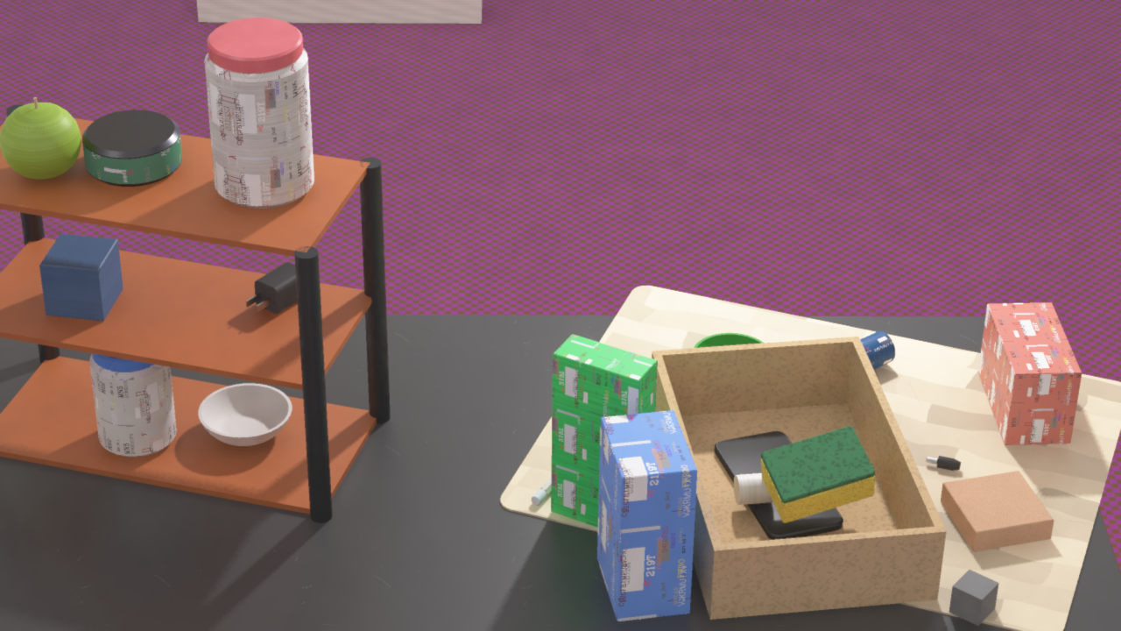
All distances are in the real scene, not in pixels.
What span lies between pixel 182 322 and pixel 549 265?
6.418ft

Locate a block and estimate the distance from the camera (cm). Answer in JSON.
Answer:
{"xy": [81, 277], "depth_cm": 208.3}

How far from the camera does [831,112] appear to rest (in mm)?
4513

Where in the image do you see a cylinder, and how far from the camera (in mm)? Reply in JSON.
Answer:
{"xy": [750, 489], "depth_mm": 2086}

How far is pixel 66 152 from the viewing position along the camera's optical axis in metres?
2.021

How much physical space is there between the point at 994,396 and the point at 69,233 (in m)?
2.276

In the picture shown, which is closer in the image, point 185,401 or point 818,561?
point 818,561

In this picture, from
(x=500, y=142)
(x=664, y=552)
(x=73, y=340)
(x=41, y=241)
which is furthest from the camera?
(x=500, y=142)

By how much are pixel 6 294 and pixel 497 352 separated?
0.486 m

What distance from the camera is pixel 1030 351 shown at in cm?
218.8

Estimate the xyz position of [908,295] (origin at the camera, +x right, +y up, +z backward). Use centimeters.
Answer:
(59.3, 3.4, -396.5)

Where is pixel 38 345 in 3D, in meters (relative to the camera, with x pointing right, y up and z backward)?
(-0.513, -0.030, -2.291)

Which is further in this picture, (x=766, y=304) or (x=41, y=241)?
(x=766, y=304)

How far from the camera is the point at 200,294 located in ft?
7.040

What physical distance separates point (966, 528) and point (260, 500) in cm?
63.5

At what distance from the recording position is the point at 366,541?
6.804 ft

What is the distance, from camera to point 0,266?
401.0 cm

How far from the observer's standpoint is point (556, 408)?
204.3 cm

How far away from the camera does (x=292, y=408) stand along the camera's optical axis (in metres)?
2.232
